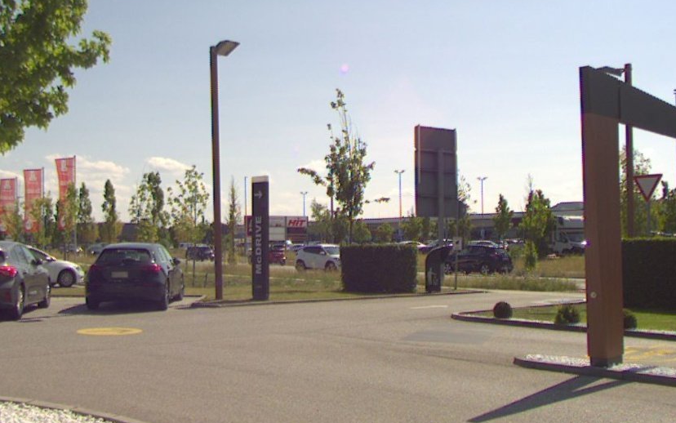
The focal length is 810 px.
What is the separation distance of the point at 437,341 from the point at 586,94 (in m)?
4.33

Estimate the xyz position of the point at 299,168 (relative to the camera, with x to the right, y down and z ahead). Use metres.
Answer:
(-1.31, -1.34, 26.55)

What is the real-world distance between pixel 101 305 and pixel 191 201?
1408 centimetres

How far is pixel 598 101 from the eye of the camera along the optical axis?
375 inches

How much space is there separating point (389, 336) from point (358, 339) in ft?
2.60

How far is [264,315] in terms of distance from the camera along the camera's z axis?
625 inches

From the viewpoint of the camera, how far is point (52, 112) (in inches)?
141

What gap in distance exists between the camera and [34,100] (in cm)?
351

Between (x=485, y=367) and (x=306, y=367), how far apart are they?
2002mm

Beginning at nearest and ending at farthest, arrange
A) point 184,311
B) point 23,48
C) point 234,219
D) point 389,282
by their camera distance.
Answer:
1. point 23,48
2. point 184,311
3. point 389,282
4. point 234,219

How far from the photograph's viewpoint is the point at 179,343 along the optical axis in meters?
11.1

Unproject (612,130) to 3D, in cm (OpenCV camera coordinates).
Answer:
(308, -88, 972)

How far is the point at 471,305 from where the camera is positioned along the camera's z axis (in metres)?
19.2

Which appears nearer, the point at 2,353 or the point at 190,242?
the point at 2,353

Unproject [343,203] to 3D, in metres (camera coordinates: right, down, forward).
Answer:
(0.10, -0.22, 26.36)

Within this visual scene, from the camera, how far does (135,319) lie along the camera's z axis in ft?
48.1

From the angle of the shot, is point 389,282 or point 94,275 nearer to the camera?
point 94,275

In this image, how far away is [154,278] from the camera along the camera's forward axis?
16.8 m

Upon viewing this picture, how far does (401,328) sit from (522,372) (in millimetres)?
4851

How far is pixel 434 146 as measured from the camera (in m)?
33.4

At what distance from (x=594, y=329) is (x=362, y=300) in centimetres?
1126

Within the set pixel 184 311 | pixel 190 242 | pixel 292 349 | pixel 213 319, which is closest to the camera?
pixel 292 349

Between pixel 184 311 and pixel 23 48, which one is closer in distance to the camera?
pixel 23 48
